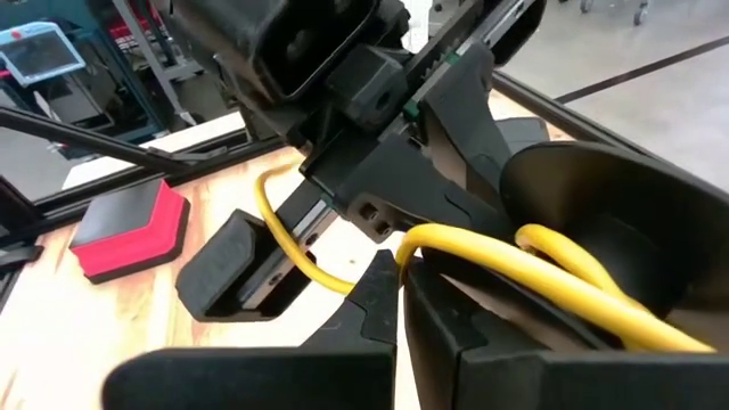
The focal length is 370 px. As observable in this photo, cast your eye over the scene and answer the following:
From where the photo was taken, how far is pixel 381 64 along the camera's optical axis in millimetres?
114

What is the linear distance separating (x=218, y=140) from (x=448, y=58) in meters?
0.530

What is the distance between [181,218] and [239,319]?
0.396m

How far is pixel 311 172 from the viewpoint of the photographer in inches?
4.91

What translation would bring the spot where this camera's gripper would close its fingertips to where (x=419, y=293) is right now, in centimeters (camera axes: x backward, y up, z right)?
(2.7, -0.1, 0.1)

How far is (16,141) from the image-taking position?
8.426 ft

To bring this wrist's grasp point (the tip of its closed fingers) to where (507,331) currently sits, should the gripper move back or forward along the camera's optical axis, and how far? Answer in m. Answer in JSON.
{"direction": "back", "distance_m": 0.045}

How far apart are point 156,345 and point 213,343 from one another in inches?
2.38

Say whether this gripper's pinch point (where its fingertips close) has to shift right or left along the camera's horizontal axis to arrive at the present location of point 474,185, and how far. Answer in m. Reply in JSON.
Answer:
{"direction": "right", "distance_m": 0.027}

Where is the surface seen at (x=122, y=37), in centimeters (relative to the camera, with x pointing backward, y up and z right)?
(-212.3, 98.8, -142.0)

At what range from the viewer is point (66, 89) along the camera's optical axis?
6.718ft

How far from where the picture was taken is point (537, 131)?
42.6 centimetres

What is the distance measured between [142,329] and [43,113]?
235.9cm

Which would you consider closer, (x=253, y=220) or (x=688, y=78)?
(x=253, y=220)

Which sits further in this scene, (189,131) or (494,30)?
(189,131)

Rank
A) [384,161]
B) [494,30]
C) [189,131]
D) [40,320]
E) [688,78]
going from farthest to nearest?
[688,78]
[189,131]
[40,320]
[494,30]
[384,161]

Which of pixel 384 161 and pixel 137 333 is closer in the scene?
pixel 384 161

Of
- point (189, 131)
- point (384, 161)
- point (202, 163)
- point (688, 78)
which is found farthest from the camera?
point (688, 78)

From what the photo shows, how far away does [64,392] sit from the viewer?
0.336 metres

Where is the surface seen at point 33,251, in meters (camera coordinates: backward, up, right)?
(-0.494, -0.059, -0.450)

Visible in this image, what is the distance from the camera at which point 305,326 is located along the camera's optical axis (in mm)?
342

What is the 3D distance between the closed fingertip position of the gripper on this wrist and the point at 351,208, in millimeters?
24

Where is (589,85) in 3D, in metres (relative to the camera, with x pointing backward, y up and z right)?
(-1.932, 0.639, 1.173)

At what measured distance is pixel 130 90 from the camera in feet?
6.989

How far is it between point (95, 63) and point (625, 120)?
8.841ft

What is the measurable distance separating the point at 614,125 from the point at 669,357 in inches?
78.64

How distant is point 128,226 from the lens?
0.418 metres
